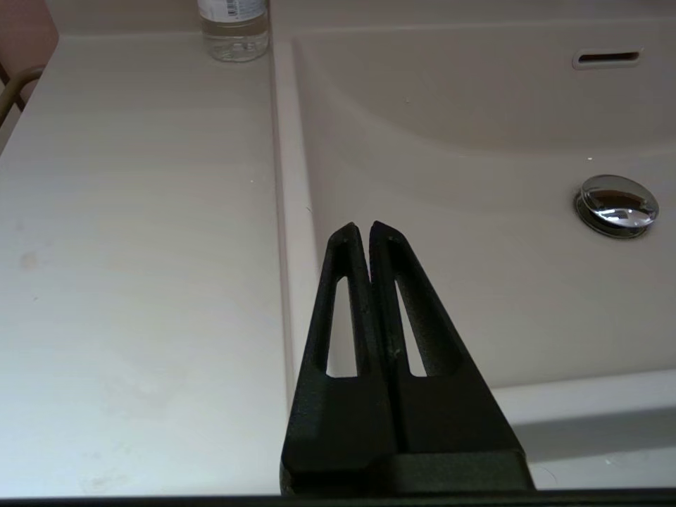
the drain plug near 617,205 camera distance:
403 millimeters
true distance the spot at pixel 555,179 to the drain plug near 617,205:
57 millimeters
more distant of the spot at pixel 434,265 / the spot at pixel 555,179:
The spot at pixel 555,179
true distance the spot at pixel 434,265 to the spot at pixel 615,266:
144 millimeters
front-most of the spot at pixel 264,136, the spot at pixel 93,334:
The spot at pixel 93,334
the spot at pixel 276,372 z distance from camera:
268 millimeters
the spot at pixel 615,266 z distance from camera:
365 millimeters
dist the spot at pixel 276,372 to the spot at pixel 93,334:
119 millimeters
